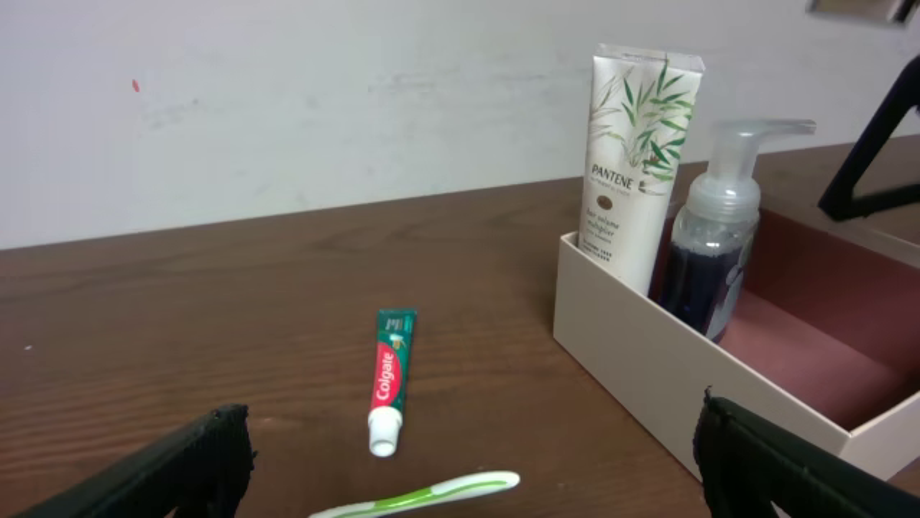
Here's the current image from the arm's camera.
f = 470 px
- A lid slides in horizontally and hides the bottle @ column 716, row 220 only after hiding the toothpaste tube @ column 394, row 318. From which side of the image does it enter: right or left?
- left
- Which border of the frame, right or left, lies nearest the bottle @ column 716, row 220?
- right
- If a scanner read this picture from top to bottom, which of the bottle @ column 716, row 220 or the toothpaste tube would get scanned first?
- the bottle
